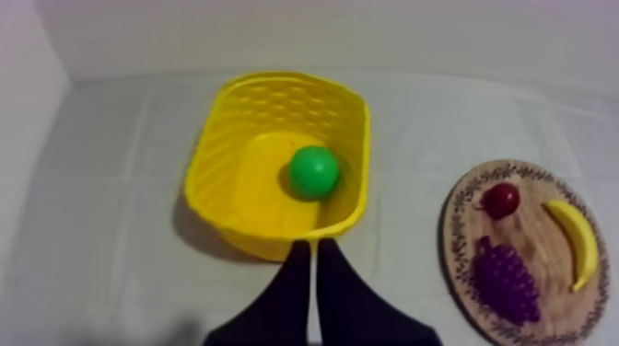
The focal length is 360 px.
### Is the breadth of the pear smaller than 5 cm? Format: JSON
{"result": false}

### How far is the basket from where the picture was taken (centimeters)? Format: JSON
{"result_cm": 40.6}

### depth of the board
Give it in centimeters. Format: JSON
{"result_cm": 46.6}

